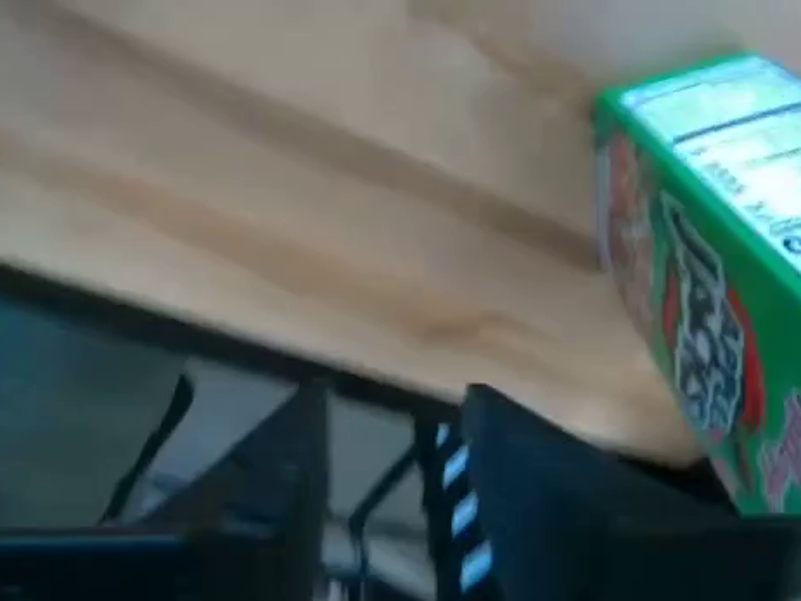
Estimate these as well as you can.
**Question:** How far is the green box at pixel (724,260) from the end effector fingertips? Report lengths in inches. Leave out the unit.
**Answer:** 3

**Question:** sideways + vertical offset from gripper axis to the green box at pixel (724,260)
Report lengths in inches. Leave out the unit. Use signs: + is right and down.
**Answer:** [3, -1]

